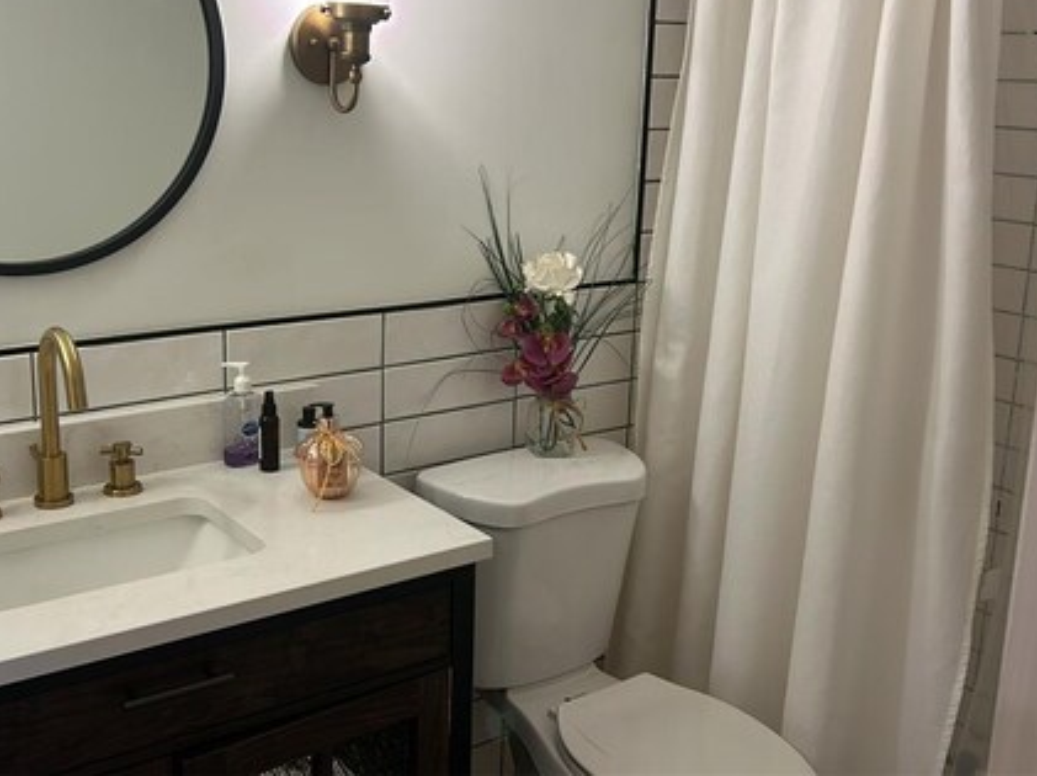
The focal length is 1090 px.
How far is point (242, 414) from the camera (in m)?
1.746
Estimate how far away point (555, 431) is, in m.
1.985
